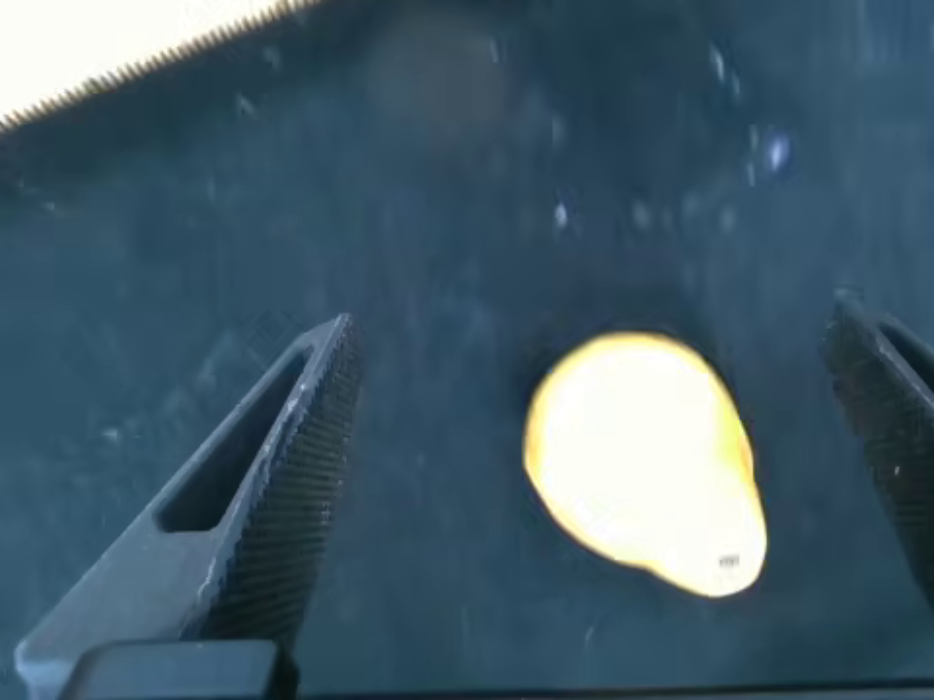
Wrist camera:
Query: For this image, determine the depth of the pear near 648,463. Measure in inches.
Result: 6.5 inches.
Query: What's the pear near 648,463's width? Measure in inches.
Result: 2.8 inches.
